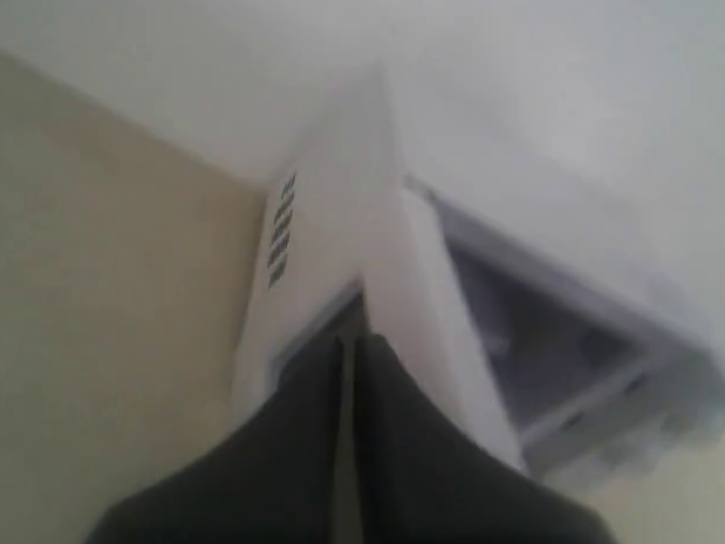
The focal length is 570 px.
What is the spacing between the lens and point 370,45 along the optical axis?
0.60 metres

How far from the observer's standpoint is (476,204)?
0.44m

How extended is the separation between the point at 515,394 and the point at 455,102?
31.3cm

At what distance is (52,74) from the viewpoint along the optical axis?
62.9cm

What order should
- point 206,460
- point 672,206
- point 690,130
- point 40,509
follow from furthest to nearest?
point 672,206 > point 690,130 > point 40,509 > point 206,460

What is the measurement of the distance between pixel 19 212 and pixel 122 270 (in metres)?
0.10

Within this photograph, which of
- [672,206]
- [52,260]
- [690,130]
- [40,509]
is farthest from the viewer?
[672,206]

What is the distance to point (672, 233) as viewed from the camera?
76.2cm

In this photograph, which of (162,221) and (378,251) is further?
(162,221)

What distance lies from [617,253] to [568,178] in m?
0.14

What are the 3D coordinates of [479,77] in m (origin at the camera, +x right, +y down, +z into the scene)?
(0.127, -0.211, 0.620)

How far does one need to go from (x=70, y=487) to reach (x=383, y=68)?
1.487ft

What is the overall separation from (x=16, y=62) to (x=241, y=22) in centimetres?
25.4

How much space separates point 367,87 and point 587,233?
10.36 inches

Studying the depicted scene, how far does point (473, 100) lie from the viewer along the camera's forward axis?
0.64 m

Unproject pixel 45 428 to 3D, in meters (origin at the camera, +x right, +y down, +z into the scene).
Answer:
(-0.209, 0.103, 0.388)

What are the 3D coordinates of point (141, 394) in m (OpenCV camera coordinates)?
(-0.168, 0.093, 0.445)

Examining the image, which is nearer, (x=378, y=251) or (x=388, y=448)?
(x=388, y=448)

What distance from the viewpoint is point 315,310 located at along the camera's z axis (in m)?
0.42

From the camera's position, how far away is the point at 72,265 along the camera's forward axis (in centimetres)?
48.7

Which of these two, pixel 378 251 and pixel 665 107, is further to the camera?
pixel 665 107

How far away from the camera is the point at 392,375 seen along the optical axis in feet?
0.32

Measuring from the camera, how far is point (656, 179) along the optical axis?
70.4 cm
